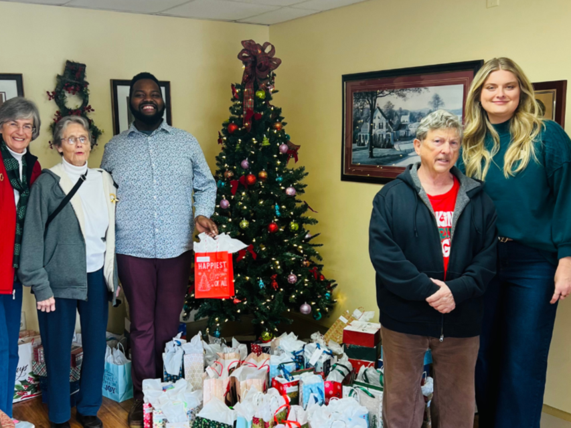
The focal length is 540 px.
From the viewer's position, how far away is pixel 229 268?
9.37 feet

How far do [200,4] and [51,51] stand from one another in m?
0.99

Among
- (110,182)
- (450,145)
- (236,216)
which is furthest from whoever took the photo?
(236,216)

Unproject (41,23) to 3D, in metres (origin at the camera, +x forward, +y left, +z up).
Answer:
(3.31, 1.52, 1.19)

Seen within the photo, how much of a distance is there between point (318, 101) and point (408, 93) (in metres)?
0.82

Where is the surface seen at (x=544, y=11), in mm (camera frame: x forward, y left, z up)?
(2554, -1224, 960)

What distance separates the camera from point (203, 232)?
110 inches

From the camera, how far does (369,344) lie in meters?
2.98

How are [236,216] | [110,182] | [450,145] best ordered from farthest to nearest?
[236,216]
[110,182]
[450,145]

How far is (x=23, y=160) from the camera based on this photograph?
239 cm

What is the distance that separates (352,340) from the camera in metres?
3.04

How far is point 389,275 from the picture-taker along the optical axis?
6.44 ft

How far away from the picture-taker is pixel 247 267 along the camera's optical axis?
3.35 m

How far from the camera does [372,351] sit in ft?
9.71

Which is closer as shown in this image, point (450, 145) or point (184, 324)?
point (450, 145)

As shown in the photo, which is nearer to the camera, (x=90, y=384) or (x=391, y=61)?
(x=90, y=384)

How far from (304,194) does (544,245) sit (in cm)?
213

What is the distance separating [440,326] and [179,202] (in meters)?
1.42

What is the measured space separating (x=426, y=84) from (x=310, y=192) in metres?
1.23

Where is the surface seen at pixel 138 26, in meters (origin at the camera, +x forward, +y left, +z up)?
(3.68, 1.01, 1.30)

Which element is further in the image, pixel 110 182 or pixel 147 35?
pixel 147 35

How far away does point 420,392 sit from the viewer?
2.12 m

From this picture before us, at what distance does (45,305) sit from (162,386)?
0.72 m
